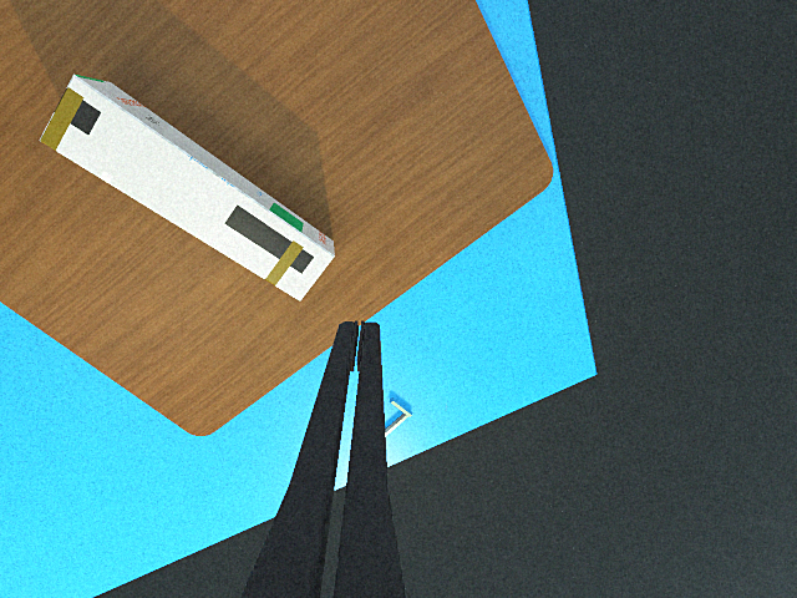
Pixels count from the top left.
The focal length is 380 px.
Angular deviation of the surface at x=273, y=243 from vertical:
90°
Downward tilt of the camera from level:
64°
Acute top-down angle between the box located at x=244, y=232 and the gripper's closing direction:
39°
